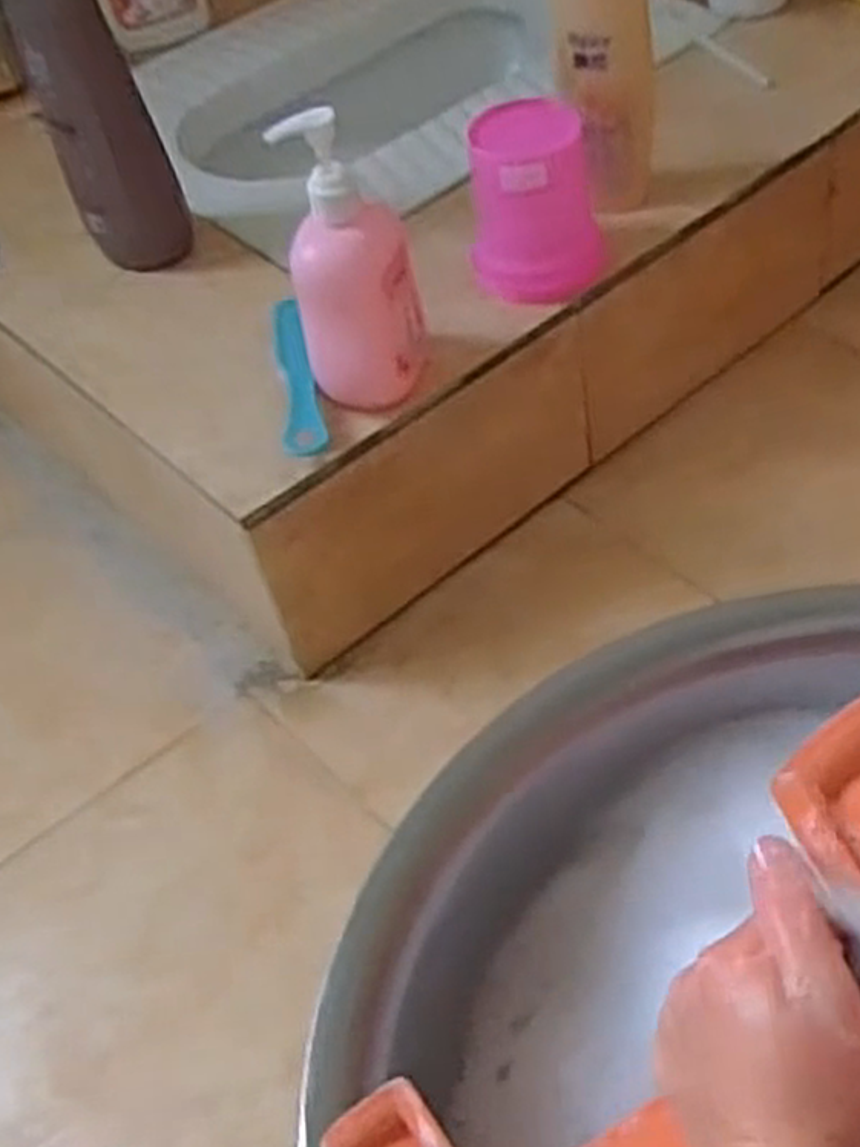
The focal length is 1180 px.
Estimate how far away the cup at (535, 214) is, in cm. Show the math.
Endpoints: (528, 98), (543, 305)
Physical size ≈ 14.6 cm
Size in pixels = √((543 − 528)² + (305 − 98)²) = 208 px
Distance = focal length × physical size ÷ size in pixels = 1180 × 14.6 ÷ 208 = 82.8 cm
